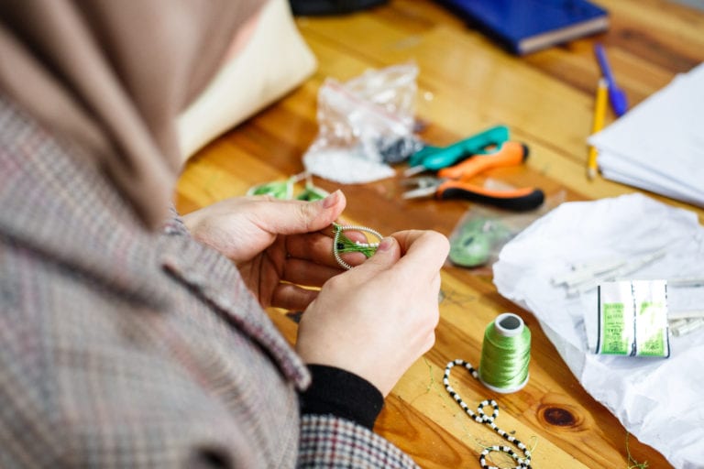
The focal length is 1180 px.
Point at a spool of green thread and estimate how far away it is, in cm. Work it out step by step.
Pixel: (505, 354)
Endpoints: (501, 392), (510, 312)
Apparent size = sqrt((510 - 501)^2 + (392 - 312)^2) = 81 px
True size ≈ 5.5 cm
Depth = focal length * true size / apparent size = 1180 * 5.5 / 81 = 80.1 cm
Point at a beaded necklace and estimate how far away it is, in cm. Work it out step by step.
Pixel: (487, 420)
Endpoints: (447, 364), (520, 468)
Apparent size = sqrt((520 - 447)^2 + (468 - 364)^2) = 127 px
True size ≈ 8.7 cm
Depth = focal length * true size / apparent size = 1180 * 8.7 / 127 = 80.8 cm
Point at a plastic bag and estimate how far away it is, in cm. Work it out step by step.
Pixel: (365, 125)
Endpoints: (324, 177), (413, 64)
Apparent size = sqrt((413 - 324)^2 + (177 - 64)^2) = 144 px
True size ≈ 12.8 cm
Depth = focal length * true size / apparent size = 1180 * 12.8 / 144 = 104.9 cm
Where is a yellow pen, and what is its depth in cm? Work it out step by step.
Pixel: (597, 125)
Endpoints: (590, 179), (603, 78)
Apparent size = sqrt((603 - 590)^2 + (179 - 78)^2) = 102 px
True size ≈ 9.2 cm
Depth = focal length * true size / apparent size = 1180 * 9.2 / 102 = 106.4 cm
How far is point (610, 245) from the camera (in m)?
0.915
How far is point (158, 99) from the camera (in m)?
0.619
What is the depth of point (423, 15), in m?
1.213
